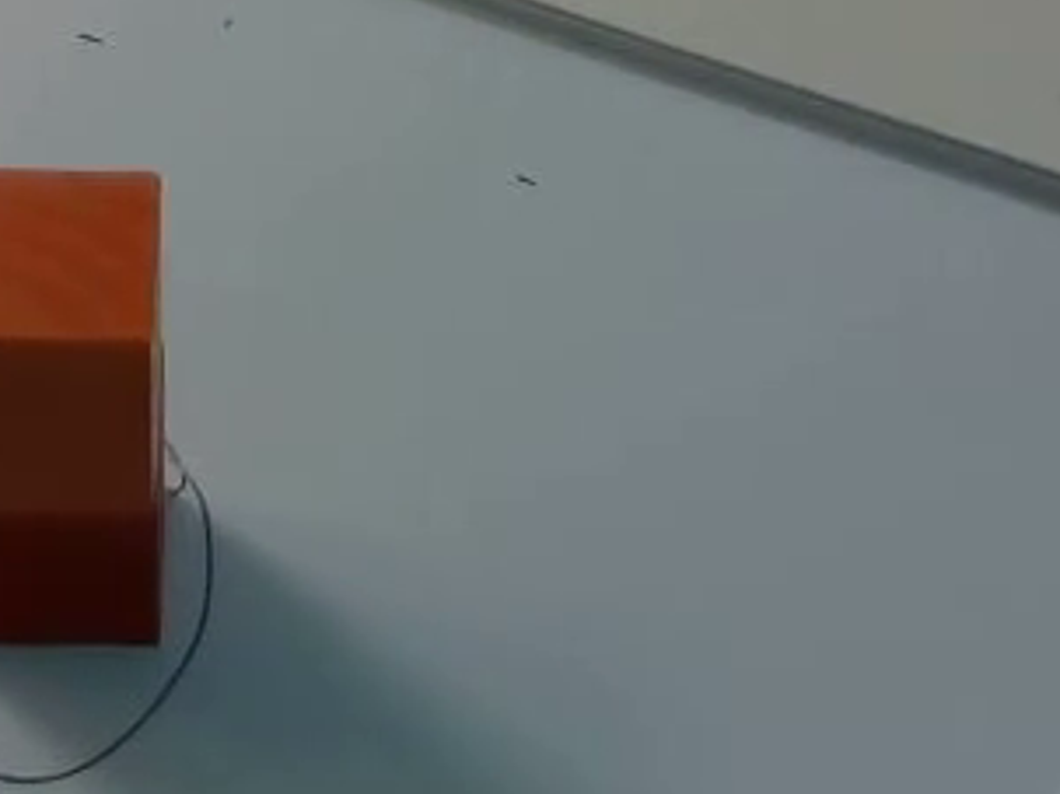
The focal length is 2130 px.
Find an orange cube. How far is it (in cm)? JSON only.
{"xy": [29, 334], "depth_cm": 39.5}
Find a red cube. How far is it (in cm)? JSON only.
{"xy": [43, 575], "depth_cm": 45.3}
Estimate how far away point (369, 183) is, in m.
0.584
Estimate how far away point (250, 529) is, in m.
0.499
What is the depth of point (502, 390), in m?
0.531
